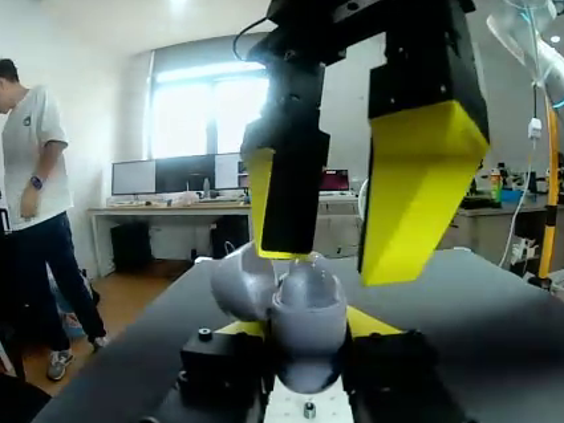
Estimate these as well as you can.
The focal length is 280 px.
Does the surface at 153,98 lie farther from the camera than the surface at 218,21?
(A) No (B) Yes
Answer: (B)
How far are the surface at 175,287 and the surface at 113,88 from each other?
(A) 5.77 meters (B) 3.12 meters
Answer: (B)
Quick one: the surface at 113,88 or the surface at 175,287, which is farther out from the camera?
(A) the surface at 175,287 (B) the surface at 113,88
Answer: (B)
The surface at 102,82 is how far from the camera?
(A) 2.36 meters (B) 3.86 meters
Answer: (A)
